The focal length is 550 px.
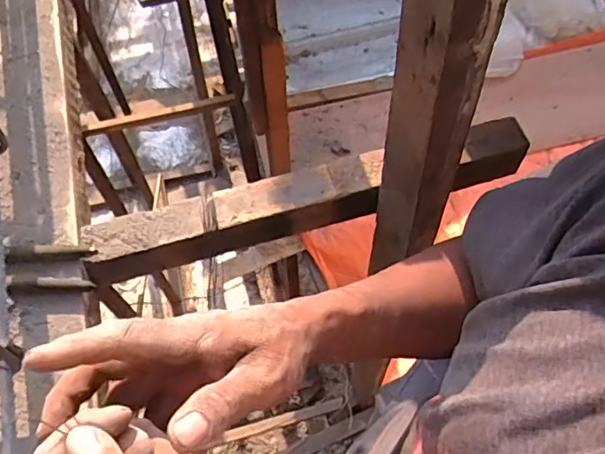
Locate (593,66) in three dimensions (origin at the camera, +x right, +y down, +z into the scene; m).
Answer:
(0.976, -0.540, 1.897)

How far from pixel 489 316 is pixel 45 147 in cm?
54.0

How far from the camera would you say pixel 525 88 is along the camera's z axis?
6.232 feet

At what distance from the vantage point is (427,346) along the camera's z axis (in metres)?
0.45

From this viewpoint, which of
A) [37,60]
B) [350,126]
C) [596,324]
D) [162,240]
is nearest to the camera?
[596,324]

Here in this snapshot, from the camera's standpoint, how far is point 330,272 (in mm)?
1754

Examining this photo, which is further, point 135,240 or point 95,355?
point 135,240

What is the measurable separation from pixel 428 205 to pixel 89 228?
0.37 meters

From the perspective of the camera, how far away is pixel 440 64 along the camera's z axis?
0.38 metres

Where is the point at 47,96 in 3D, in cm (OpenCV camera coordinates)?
(-32.3, -16.5, 67.9)

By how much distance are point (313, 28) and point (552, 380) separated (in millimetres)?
2044

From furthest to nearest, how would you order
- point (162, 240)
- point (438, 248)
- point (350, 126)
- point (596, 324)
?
point (350, 126)
point (162, 240)
point (438, 248)
point (596, 324)

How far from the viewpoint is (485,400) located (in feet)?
0.95

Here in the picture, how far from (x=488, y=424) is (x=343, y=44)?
78.03 inches

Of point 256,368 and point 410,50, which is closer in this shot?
point 256,368

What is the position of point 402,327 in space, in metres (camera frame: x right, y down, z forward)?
(0.073, 0.073, 0.414)

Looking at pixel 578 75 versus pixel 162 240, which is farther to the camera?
pixel 578 75

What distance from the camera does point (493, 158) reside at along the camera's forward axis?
0.65 m

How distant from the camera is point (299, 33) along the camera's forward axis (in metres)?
2.12

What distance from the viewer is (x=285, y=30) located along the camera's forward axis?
2.12 m

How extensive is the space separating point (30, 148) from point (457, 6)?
1.700ft

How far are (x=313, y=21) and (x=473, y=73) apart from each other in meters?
1.86

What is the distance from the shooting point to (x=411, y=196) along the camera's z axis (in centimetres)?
53.5
